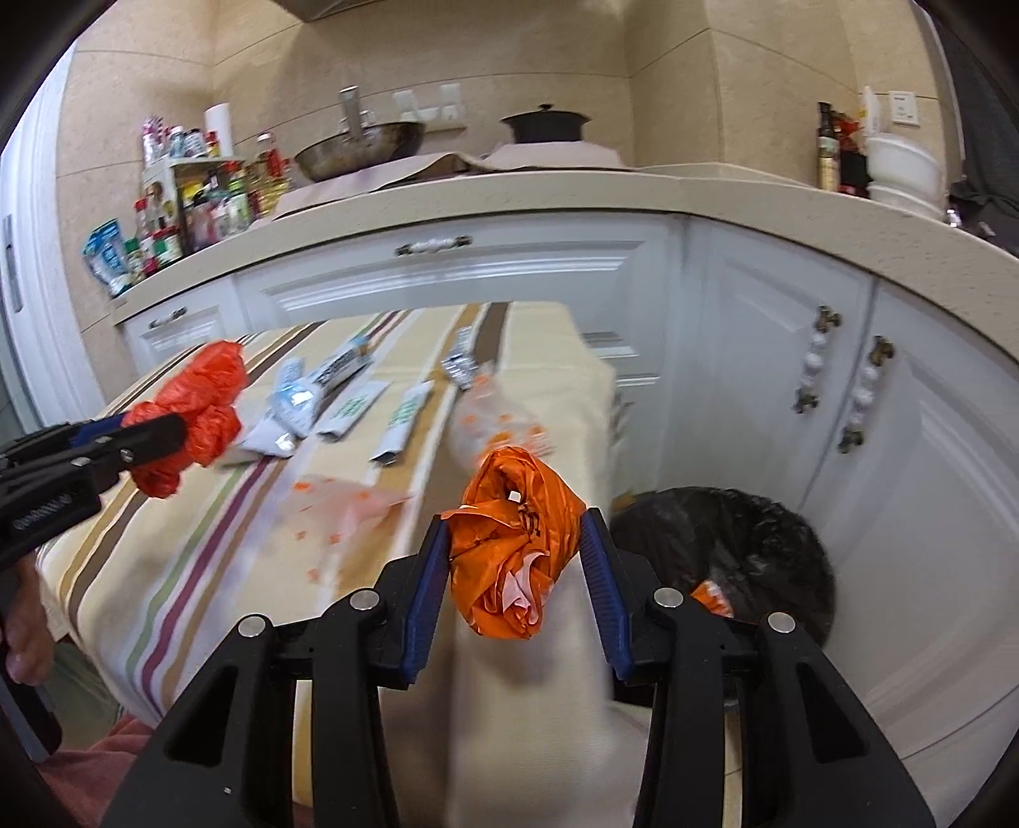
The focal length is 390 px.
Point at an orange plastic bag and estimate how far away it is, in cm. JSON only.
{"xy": [511, 550], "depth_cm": 10.2}
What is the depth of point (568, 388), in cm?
29.6
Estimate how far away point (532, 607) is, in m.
0.092
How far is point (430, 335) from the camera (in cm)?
42.4
